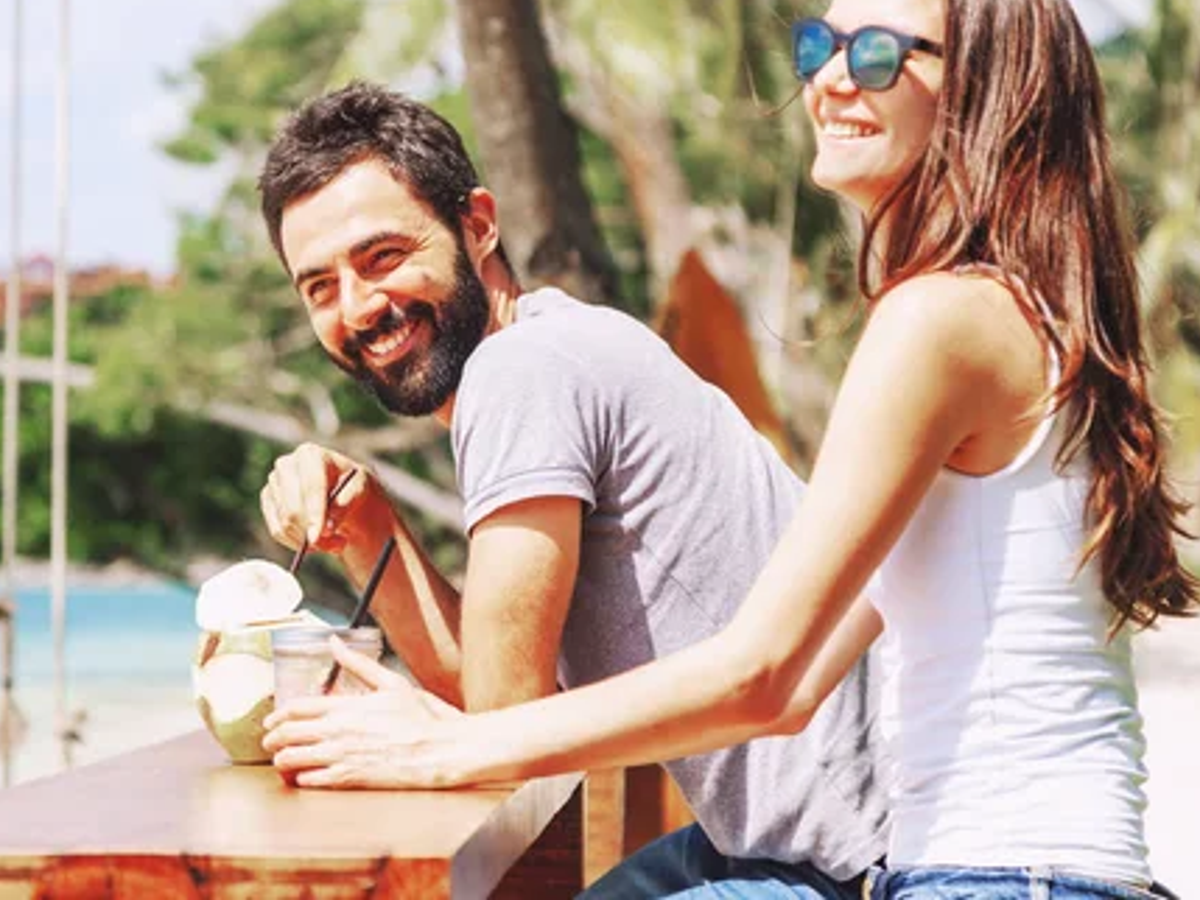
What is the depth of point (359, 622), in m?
2.047
